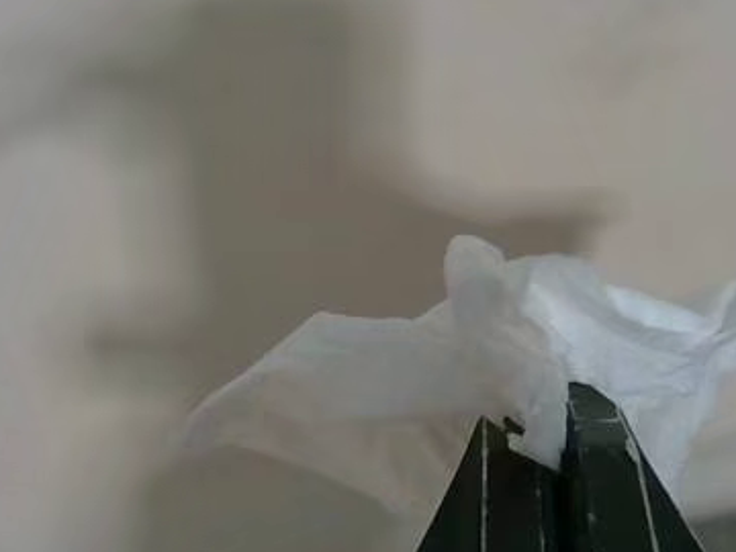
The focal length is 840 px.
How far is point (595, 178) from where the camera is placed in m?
0.233

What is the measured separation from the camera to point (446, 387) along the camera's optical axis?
10.7cm

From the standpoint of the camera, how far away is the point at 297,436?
0.130 metres

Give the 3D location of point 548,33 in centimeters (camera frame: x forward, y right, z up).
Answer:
(23.7, 5.2, 7.0)

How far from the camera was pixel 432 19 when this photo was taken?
243 mm

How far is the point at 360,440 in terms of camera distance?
12.3cm

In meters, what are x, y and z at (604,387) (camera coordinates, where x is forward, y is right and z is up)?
(0.103, 0.030, -0.014)

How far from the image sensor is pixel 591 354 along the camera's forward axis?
10.1 centimetres

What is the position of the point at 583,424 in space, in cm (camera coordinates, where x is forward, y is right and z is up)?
(8.3, 2.2, -1.5)

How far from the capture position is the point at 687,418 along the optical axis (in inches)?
4.59

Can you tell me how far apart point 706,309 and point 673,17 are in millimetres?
148

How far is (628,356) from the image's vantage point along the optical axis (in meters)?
0.104

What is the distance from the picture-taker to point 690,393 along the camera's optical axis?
114mm

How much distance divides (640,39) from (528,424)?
0.179 metres

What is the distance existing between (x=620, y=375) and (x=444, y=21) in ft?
0.535
